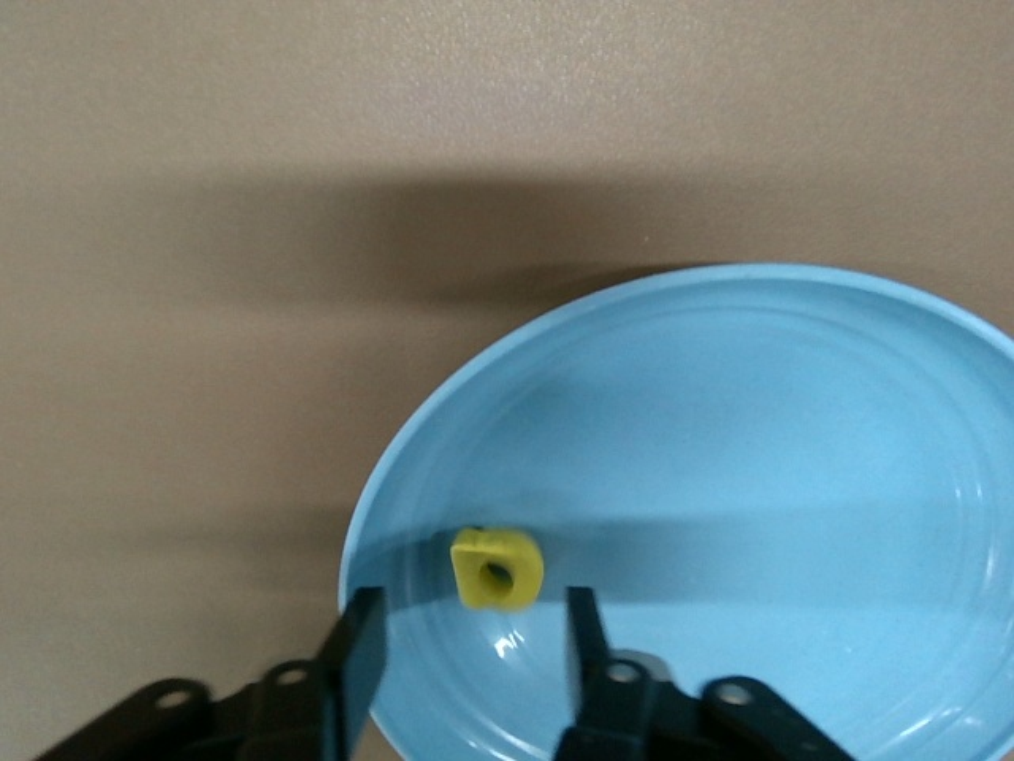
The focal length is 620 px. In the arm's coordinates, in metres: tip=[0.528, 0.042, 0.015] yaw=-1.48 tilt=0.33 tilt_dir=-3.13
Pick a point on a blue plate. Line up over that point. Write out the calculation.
Blue plate: at (762, 452)
Spot straight below the gripper: (476, 593)
Error right in the image ≈ 0.078 m
Error up in the image ≈ 0.040 m
Image right, in the arm's axes = (cos(yaw), sin(yaw)) = (cos(-1.48), sin(-1.48)) = (0.091, -0.996)
Image up, in the arm's axes = (-sin(yaw), cos(yaw)) = (0.996, 0.091)
Move = error right × image right + error up × image up = 0.078 × (0.091, -0.996) + 0.040 × (0.996, 0.091) = (0.047, -0.074) m
Goal = tip + move = (0.528, 0.042) + (0.047, -0.074) = (0.575, -0.032) m
Distance to move = √(0.047² + (-0.074)²) = 0.088 m
Lined up already (within 0.02 m)? 0.088 ≥ 0.02, so no
